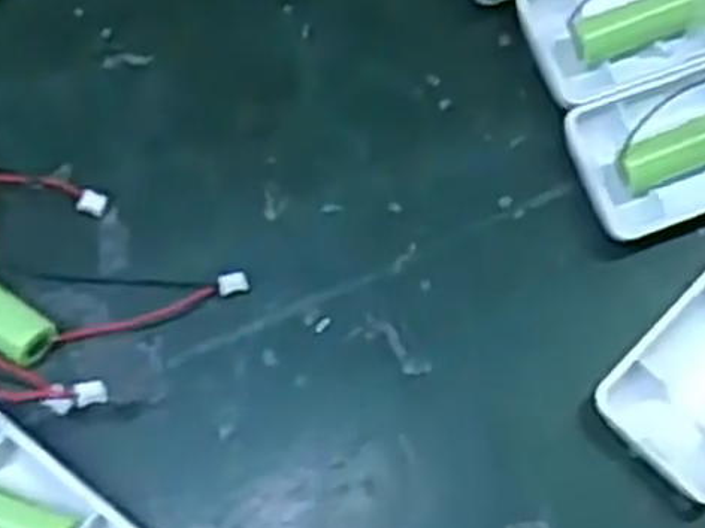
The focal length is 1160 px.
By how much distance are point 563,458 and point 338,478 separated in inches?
2.52

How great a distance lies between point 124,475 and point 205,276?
0.200 ft

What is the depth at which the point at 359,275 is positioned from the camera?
0.352 meters

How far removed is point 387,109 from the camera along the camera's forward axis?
1.205 ft

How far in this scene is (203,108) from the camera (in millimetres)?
374

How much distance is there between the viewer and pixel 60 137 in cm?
37.3

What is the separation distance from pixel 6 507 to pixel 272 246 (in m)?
0.101

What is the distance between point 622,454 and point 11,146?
0.678 feet

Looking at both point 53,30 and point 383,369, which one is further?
point 53,30

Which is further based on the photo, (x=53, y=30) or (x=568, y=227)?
(x=53, y=30)

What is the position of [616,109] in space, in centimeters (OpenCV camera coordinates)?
(8.0, -4.7, 34.4)

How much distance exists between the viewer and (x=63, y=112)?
37.7 cm

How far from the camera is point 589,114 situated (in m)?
0.345

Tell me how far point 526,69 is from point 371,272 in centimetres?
8.3

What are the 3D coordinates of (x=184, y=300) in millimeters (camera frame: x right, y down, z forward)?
(-49, 11, 354)

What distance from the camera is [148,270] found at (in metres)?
0.359

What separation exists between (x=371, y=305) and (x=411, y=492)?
0.056 m

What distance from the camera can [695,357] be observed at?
32.8 cm

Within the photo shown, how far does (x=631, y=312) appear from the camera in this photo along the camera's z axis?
0.339 meters

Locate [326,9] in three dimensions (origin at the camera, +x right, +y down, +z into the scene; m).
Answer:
(-0.008, -0.083, 0.380)

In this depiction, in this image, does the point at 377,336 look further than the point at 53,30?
No
